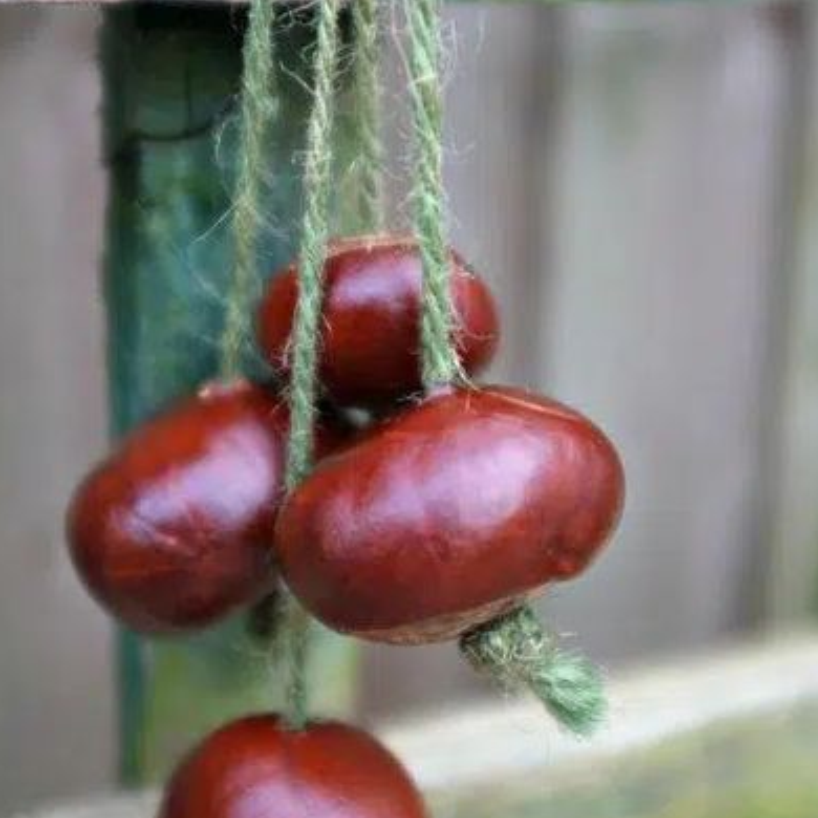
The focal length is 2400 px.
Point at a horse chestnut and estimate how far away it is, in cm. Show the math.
Pixel: (447, 514)
Opposite edges: (288, 577), (615, 451)
Span in the image = √((615 - 288)² + (577 - 451)²) = 350 px
Real span ≈ 3.5 cm
Depth = focal length · real span / span in the image = 2400 · 3.5 / 350 = 24.0 cm
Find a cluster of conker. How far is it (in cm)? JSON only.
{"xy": [351, 569], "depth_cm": 23.9}
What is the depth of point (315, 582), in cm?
24.2
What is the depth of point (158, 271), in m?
0.296
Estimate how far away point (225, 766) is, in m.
0.265
